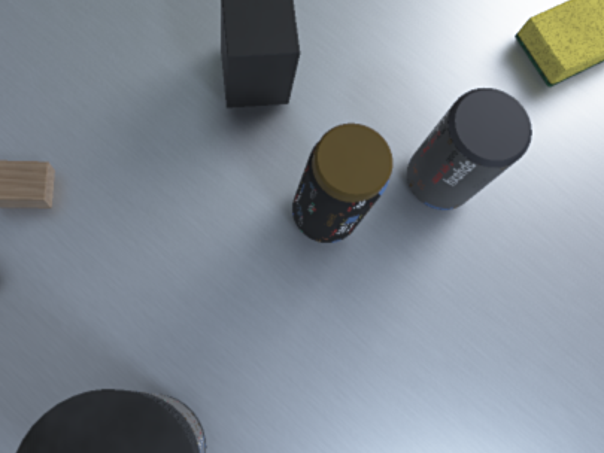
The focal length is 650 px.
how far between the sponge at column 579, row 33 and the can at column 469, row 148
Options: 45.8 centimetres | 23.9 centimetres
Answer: 23.9 centimetres
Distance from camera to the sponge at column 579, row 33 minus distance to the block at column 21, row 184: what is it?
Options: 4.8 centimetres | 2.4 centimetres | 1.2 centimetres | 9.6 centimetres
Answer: 9.6 centimetres
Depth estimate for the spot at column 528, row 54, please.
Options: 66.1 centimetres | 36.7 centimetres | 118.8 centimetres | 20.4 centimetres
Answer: 66.1 centimetres
